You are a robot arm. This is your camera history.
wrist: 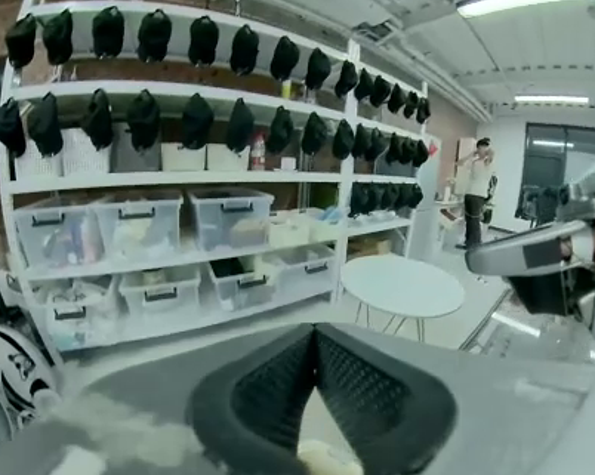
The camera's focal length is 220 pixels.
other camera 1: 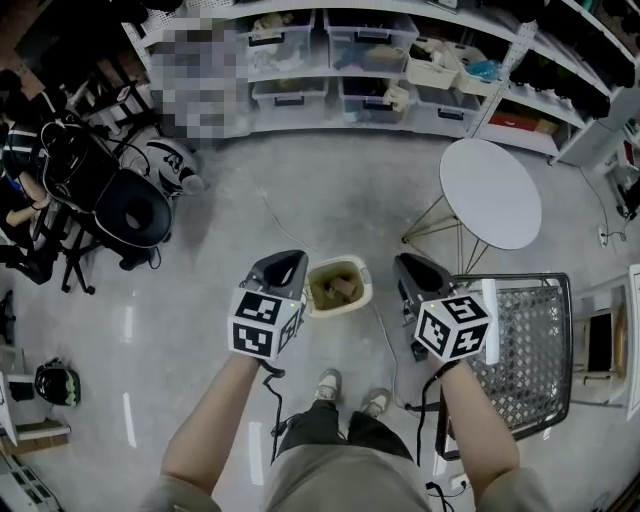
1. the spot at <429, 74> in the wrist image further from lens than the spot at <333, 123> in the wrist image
yes
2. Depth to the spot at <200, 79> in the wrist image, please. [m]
1.40
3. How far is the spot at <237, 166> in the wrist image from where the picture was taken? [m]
1.26
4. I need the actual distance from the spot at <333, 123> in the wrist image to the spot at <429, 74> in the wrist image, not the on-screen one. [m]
2.22
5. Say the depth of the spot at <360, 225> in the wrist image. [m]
1.85
